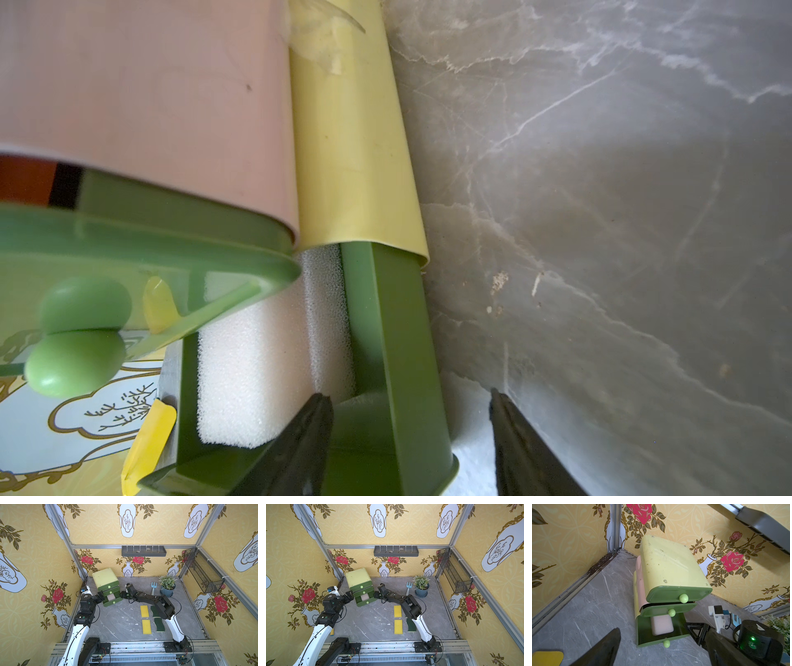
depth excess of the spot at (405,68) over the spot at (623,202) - 3.2 inches
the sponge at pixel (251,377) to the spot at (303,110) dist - 4.3 inches
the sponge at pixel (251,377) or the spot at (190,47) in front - the spot at (190,47)
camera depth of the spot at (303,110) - 4.2 inches
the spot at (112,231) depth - 2.0 inches
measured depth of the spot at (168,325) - 4.3 inches
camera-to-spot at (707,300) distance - 3.5 inches
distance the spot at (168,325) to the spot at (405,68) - 7.4 inches
